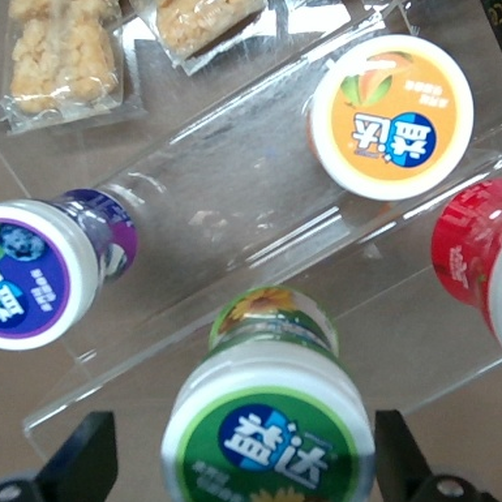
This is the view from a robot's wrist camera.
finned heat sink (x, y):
No finned heat sink visible.
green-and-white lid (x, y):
(267, 459)
